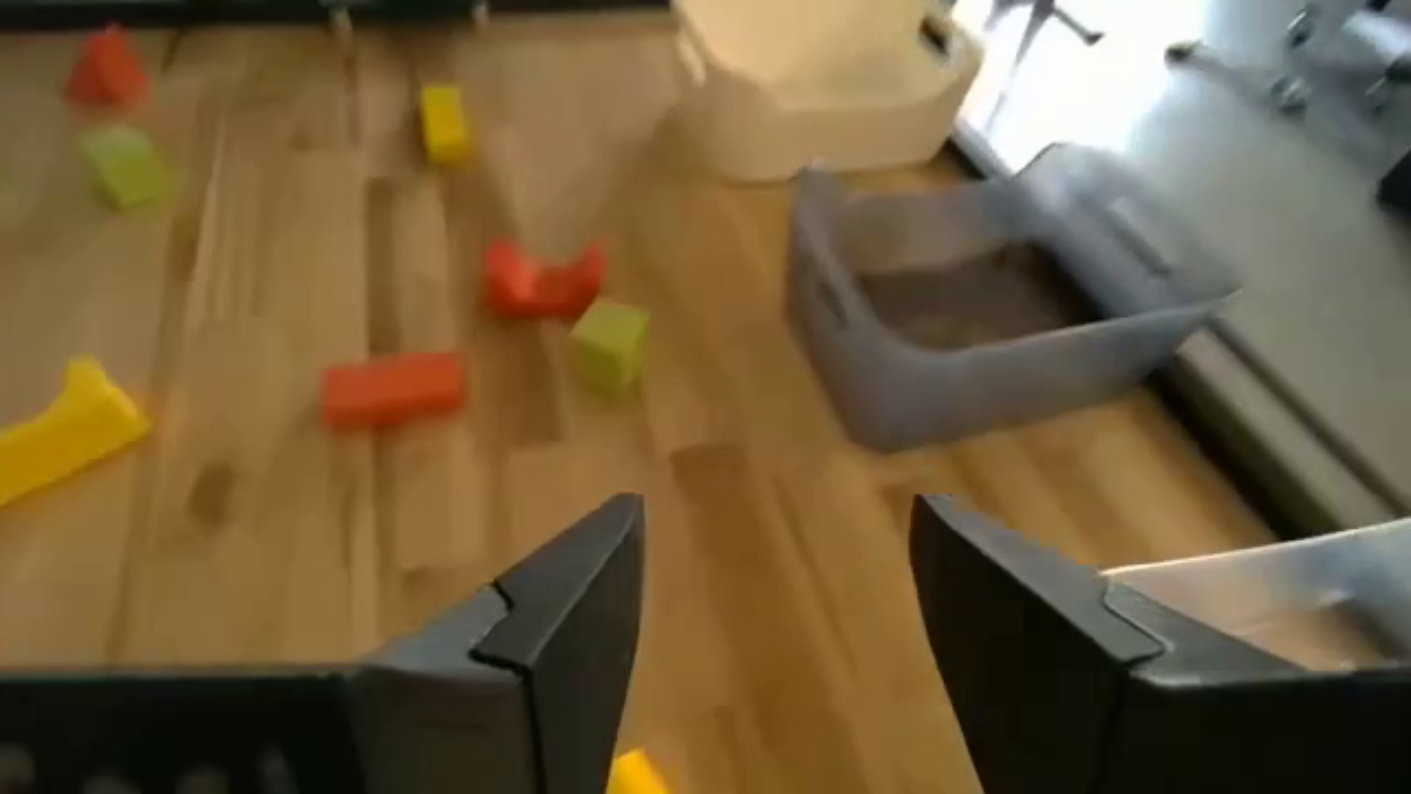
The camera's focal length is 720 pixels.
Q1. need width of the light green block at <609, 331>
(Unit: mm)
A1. About 36 mm.

